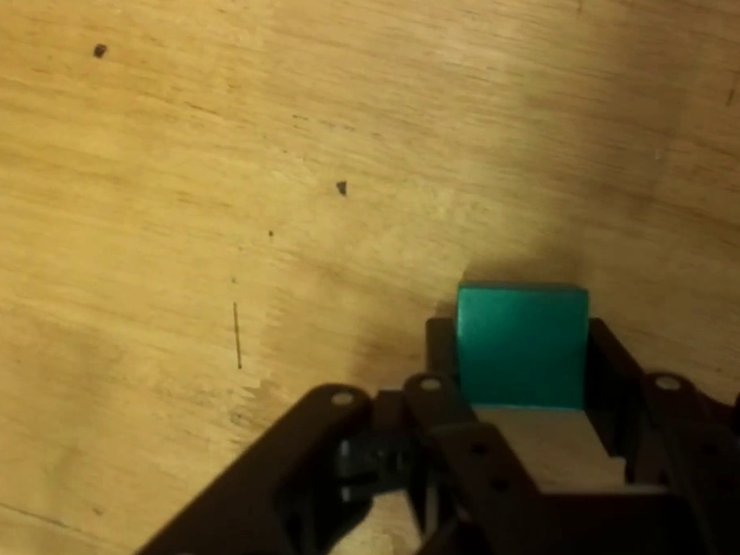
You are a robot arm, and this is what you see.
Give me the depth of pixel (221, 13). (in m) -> around 0.192 meters
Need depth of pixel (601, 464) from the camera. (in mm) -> around 181 millimeters
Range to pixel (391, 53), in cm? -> around 18.3 centimeters
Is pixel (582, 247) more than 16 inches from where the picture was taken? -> no
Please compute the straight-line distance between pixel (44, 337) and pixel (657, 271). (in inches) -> around 8.1 inches
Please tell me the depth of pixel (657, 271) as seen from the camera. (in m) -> around 0.174 meters
